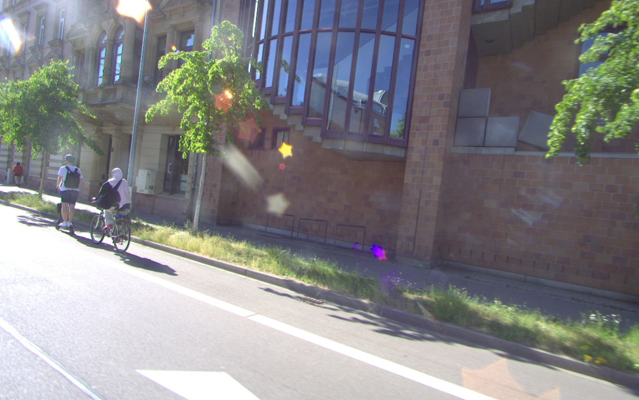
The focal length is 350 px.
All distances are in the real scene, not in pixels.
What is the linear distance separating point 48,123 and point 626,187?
61.1 ft

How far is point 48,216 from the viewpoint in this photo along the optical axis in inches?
473

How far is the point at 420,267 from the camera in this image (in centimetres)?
941

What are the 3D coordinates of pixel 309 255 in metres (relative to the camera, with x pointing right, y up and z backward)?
(-0.27, -1.49, -9.56)

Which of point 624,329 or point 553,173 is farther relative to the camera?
point 553,173

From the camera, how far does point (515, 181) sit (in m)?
9.27

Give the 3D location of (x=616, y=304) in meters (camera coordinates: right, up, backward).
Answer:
(6.55, -2.23, -7.61)

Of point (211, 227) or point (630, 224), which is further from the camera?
point (211, 227)

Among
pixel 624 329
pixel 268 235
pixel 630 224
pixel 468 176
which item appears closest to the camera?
pixel 624 329

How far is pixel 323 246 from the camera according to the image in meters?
11.5

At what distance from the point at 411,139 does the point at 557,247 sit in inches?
178

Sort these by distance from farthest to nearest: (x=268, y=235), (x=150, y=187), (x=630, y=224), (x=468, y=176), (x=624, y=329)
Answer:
(x=150, y=187) → (x=268, y=235) → (x=468, y=176) → (x=630, y=224) → (x=624, y=329)

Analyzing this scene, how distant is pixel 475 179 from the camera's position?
32.0ft

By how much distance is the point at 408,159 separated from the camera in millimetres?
9760

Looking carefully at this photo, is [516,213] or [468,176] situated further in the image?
[468,176]

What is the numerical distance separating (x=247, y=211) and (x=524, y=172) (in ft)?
32.4

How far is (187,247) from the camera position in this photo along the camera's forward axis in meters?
8.62

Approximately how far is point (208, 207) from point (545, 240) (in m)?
11.5

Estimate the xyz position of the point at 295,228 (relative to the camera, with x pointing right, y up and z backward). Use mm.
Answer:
(-894, -1042, -12870)

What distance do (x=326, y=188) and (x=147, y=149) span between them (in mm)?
9107

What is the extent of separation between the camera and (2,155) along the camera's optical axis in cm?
2582

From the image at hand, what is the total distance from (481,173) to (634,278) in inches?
160

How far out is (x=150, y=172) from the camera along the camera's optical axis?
15.2m
